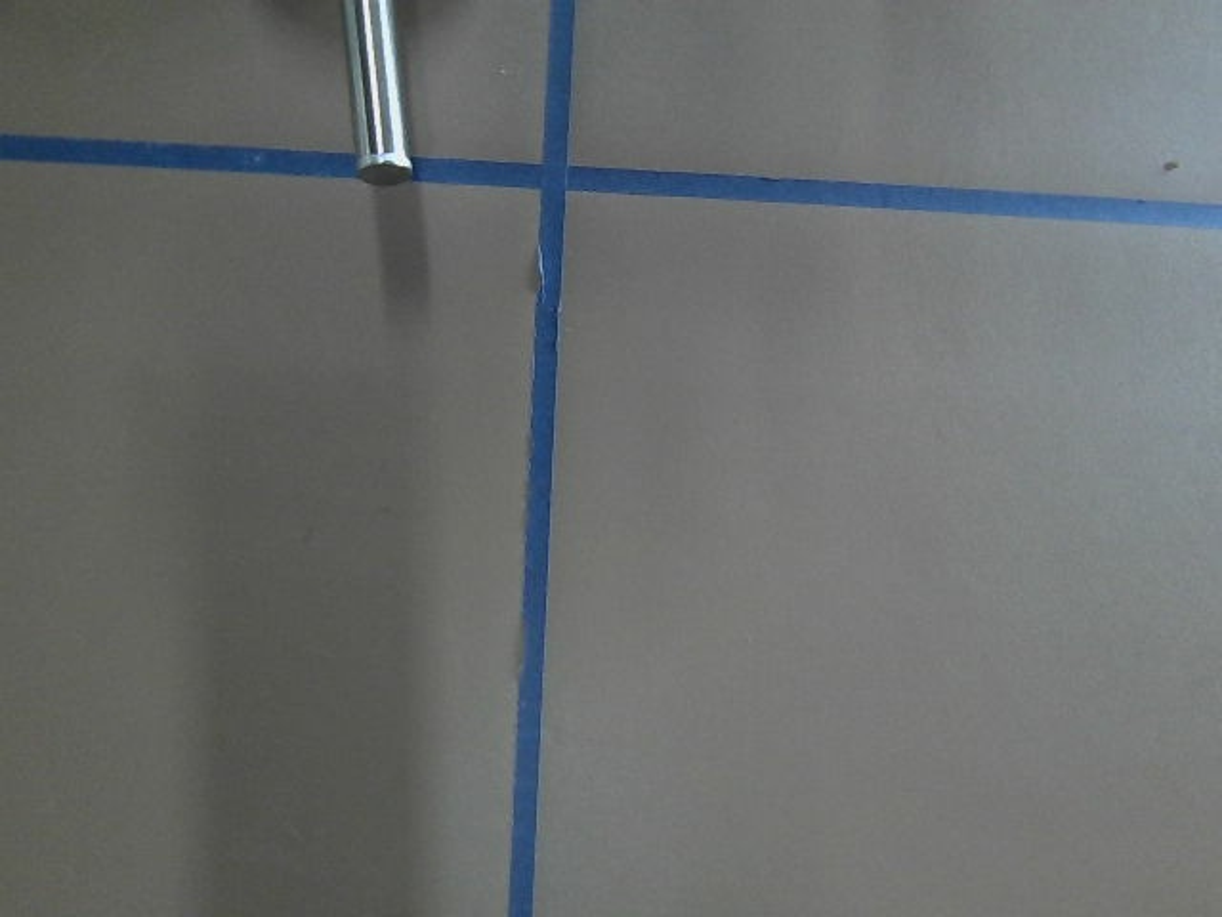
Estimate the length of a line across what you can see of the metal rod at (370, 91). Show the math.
Physical span ~ 1.6 cm
Edges: (353, 93), (400, 89)
Span in the image = sqrt((400 - 353)**2 + (93 - 89)**2) = 47 px
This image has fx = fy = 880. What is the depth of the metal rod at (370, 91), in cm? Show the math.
Distance = focal length * physical span / span in the image = 880 * 1.6 / 47 = 30.0 cm
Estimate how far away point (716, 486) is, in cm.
36.4
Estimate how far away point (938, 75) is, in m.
0.37
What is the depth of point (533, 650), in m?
0.36
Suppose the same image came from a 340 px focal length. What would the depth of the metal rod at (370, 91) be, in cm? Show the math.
Distance = focal length * physical span / span in the image = 340 * 1.6 / 47 = 11.6 cm
